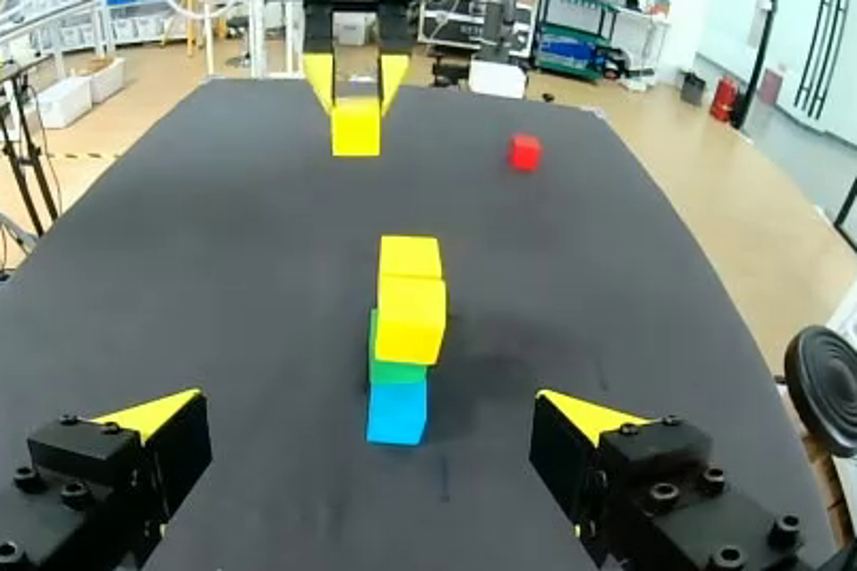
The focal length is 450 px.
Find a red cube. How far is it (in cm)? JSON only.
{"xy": [527, 148], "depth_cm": 49.3}
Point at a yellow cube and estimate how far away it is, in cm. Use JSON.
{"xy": [412, 303], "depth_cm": 20.6}
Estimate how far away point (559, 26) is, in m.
3.578
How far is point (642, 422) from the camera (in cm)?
7.3
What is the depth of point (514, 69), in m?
2.384
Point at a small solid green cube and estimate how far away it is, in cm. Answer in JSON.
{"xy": [380, 371], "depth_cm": 23.4}
